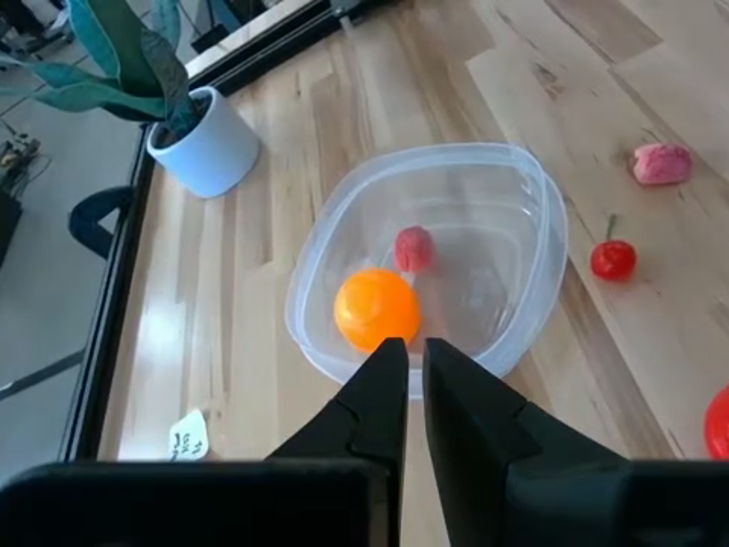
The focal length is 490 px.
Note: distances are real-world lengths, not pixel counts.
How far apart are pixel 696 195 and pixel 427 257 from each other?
0.17 m

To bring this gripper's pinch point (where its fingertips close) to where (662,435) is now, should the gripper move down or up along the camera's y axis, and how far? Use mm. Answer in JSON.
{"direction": "down", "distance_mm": 55}

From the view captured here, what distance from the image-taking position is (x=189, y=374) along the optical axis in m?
0.40

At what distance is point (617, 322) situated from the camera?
0.26 meters

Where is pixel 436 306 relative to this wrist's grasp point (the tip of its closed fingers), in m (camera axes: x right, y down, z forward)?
(0.034, 0.001, 0.213)

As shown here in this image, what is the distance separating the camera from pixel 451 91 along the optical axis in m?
0.44

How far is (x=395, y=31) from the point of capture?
54.2cm

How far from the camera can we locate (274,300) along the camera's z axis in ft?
1.32

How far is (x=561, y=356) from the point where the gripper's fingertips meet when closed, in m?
0.18

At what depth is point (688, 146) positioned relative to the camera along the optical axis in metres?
0.30

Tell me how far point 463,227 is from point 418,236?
0.107 feet

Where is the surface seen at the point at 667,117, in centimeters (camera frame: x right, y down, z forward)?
(19.8, -10.2, 31.4)

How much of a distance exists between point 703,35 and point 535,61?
4.67 inches

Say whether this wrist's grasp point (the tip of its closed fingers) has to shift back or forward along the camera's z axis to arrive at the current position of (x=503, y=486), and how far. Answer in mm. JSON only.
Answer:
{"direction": "back", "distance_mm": 50}

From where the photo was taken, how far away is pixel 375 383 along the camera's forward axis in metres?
0.08

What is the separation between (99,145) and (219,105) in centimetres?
338.8

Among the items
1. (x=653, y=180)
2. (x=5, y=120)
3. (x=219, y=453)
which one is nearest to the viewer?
(x=653, y=180)

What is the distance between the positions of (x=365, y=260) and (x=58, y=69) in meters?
0.30

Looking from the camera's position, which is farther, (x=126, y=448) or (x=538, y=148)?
(x=126, y=448)

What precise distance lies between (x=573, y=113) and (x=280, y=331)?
0.27 meters

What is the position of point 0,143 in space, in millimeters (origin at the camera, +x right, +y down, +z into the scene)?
(-2753, -983, 3769)

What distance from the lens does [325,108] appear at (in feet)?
1.73

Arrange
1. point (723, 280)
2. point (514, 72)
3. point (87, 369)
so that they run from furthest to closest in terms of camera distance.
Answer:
point (87, 369) > point (514, 72) > point (723, 280)

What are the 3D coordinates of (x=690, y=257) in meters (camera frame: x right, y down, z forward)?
(0.177, -0.009, 0.260)

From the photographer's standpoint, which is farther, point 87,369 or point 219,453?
point 87,369

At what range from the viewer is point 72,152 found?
3.56 m

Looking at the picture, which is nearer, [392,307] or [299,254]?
[392,307]
